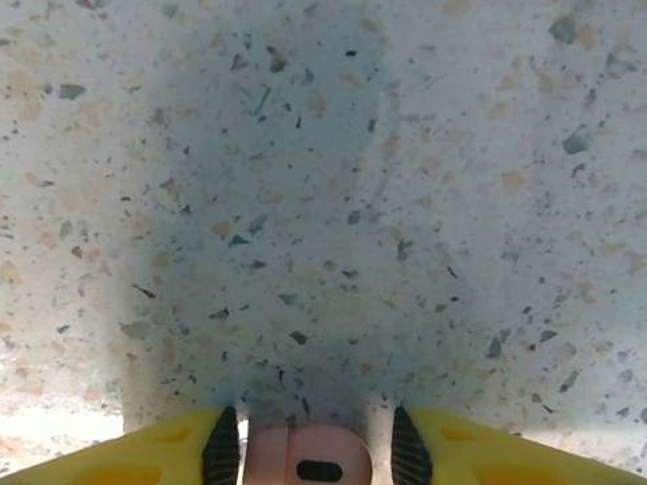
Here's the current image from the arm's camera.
[INFO] distance from fingertips to the pink earbud seen at (314, 470) (inches): 0.4
